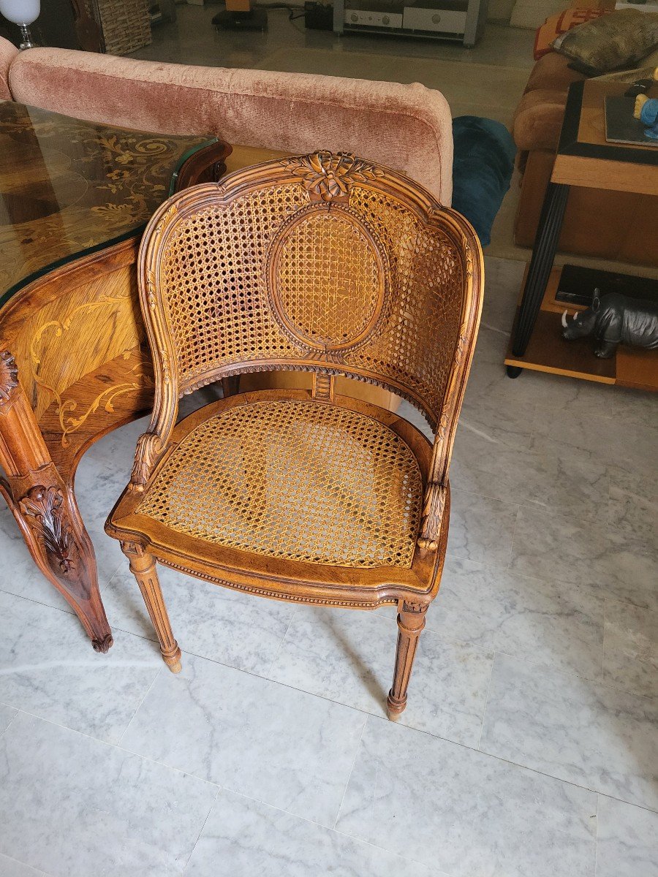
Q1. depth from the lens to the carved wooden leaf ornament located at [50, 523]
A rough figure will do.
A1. 1.4 meters.

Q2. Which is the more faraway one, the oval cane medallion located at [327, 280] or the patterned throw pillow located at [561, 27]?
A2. The patterned throw pillow.

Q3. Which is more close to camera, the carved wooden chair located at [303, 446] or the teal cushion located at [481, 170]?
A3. The carved wooden chair.

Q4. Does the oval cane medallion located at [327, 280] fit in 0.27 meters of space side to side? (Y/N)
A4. Y.

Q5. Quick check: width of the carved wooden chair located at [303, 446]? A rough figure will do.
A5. 0.5 meters.

